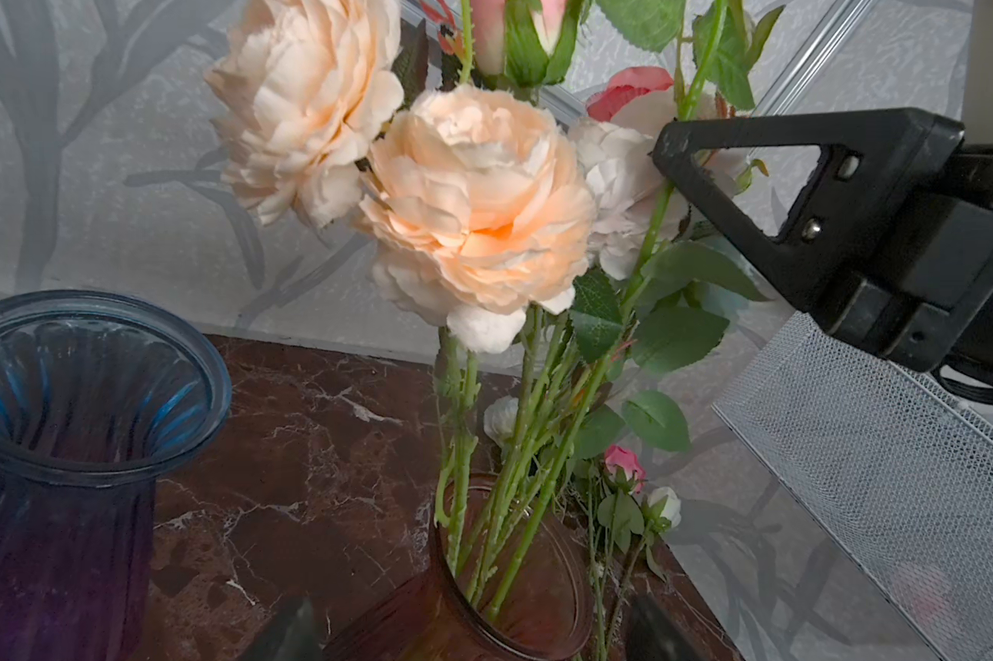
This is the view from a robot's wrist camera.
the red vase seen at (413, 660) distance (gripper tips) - 9in
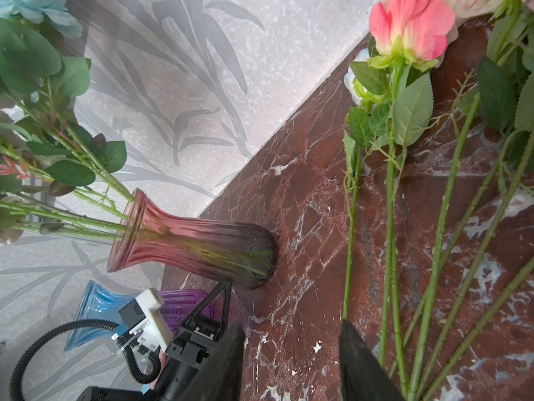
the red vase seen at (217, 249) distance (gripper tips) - 11in
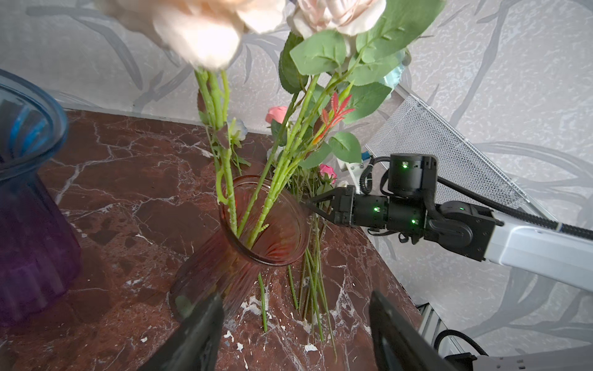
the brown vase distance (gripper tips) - 6in
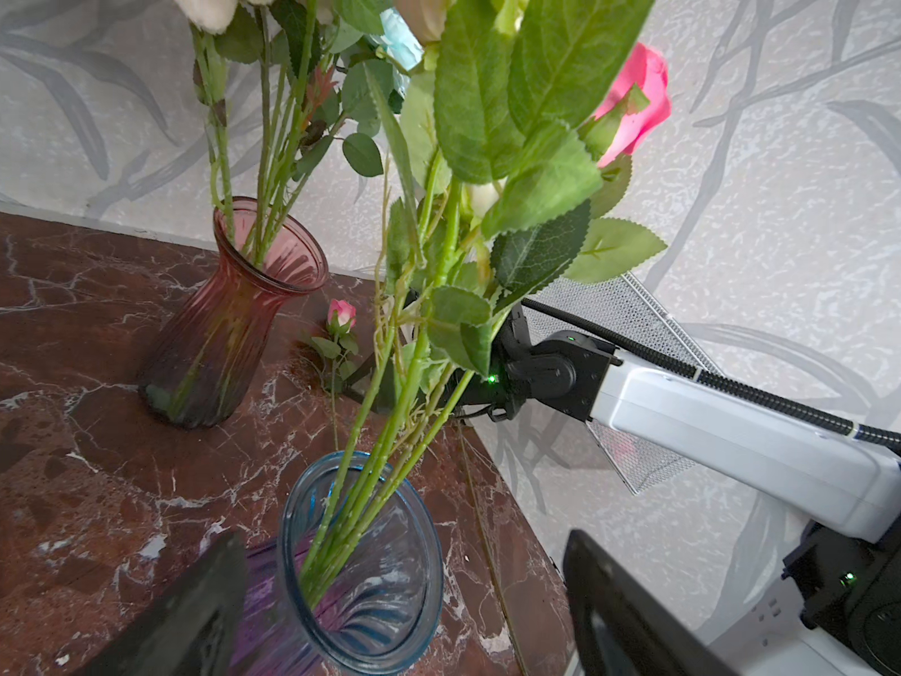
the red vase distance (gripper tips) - 13in
